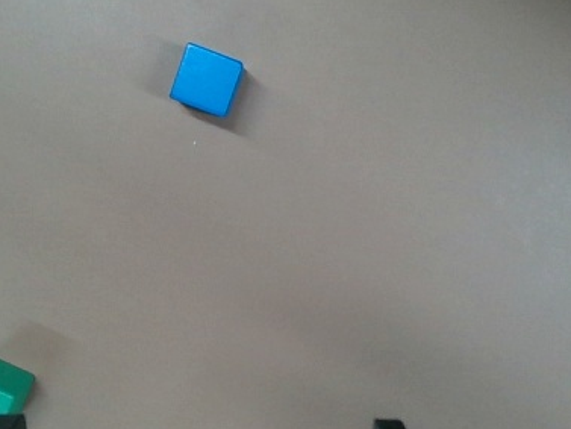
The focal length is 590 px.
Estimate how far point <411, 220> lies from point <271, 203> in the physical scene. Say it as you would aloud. Thirteen centimetres.
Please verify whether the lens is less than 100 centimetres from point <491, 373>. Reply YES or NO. YES.
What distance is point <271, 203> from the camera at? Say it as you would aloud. Fifty-six centimetres.
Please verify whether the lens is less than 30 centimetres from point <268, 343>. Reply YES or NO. NO.
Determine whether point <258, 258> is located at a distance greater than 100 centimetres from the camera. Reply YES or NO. NO.
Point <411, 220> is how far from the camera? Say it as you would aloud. Fifty-six centimetres.
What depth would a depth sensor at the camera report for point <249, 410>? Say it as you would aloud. Fifty-nine centimetres.
